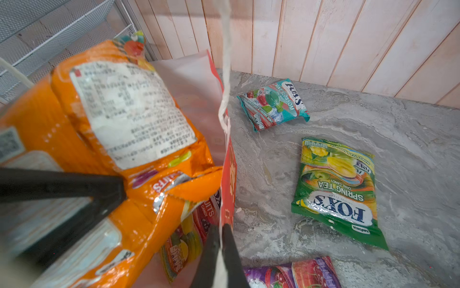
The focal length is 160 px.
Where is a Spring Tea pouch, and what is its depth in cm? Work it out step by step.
Pixel: (334, 197)
Opposite edges: (334, 229), (358, 151)
Size in the image = sqrt((358 - 334)^2 + (229 - 151)^2) = 82 px
Physical size ≈ 15.2 cm
Distance = focal length * physical size / size in the image = 160 * 15.2 / 82 = 29.7 cm
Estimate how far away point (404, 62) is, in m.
0.33
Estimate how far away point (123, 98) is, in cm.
8.7
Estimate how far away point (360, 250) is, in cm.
26.2
